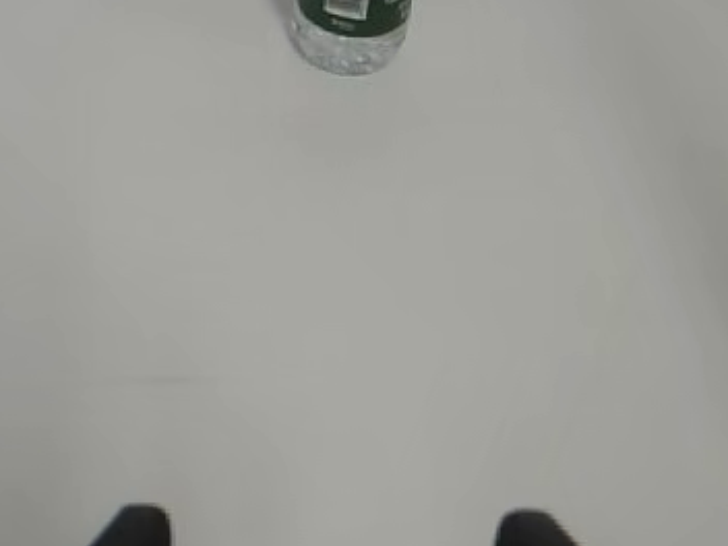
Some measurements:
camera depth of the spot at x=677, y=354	45 cm
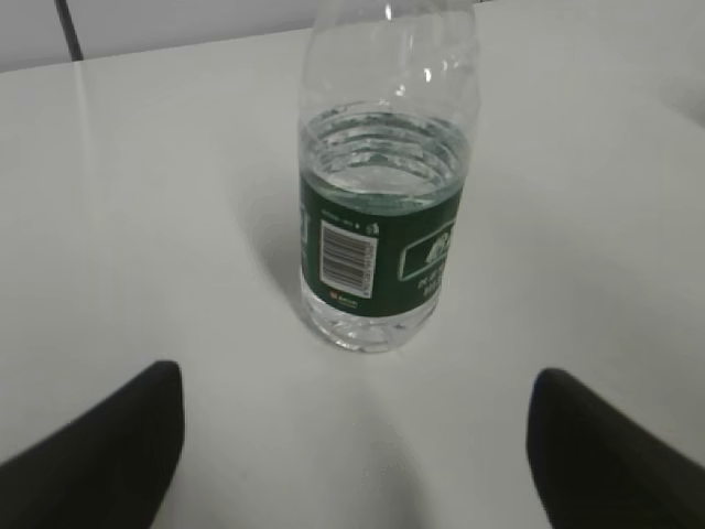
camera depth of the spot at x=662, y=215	30 cm
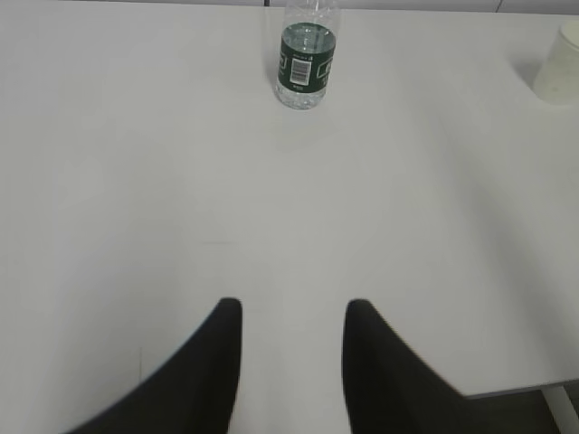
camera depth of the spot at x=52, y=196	44 cm
